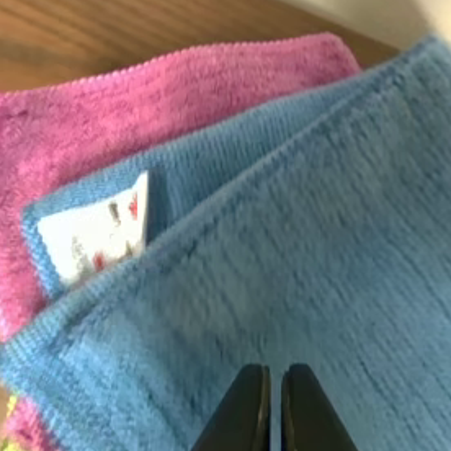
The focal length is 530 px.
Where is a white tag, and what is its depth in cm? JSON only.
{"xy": [92, 234], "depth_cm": 14.7}
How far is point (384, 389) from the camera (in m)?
0.138
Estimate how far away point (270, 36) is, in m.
0.278
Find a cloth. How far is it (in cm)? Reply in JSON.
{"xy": [363, 252], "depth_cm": 14.4}
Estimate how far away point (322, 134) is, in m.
0.147
